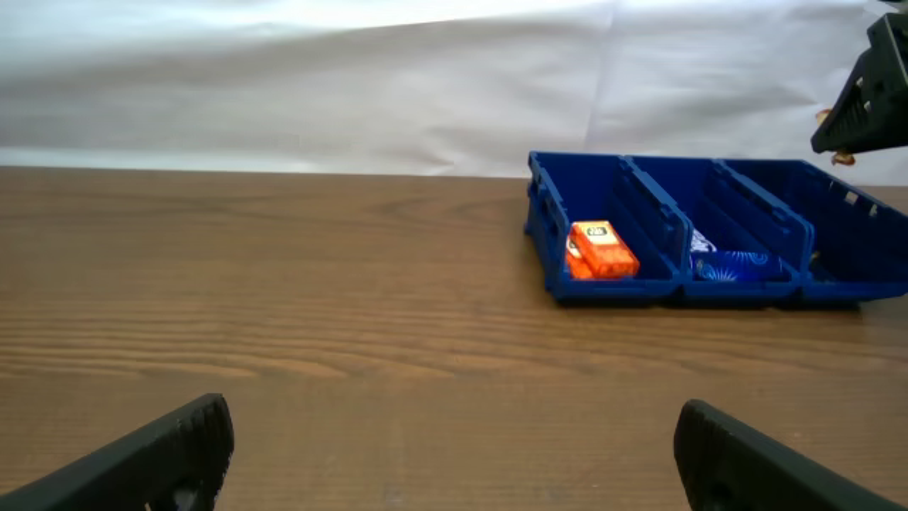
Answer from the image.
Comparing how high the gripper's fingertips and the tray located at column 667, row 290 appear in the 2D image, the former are lower.
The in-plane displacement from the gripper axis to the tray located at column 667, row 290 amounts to 163 mm right and 115 mm down.
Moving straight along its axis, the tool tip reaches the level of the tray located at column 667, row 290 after 259 mm.
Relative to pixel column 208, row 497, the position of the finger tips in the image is higher.
